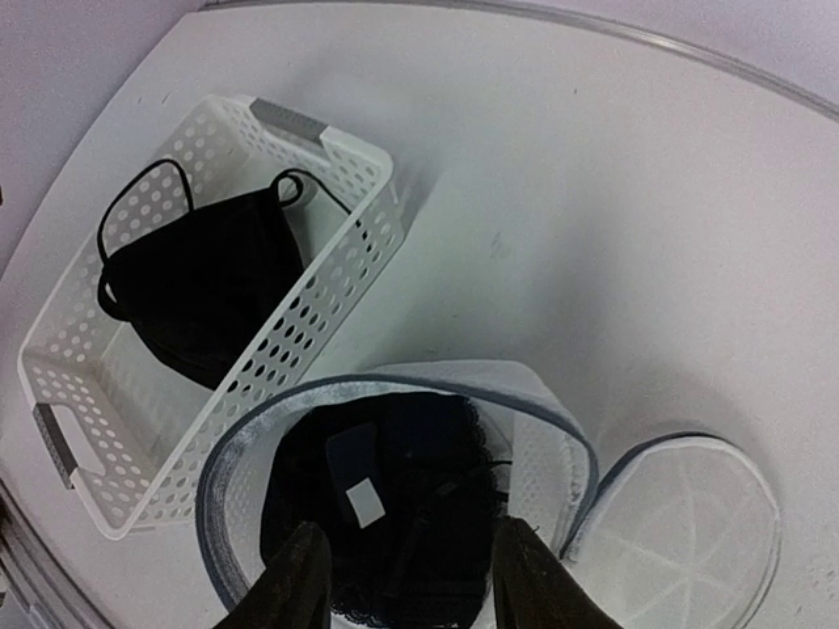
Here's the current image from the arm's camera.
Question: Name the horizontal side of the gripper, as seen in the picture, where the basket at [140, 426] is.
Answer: left

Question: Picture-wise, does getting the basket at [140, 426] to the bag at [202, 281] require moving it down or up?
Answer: up

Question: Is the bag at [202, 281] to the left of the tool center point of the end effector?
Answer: yep

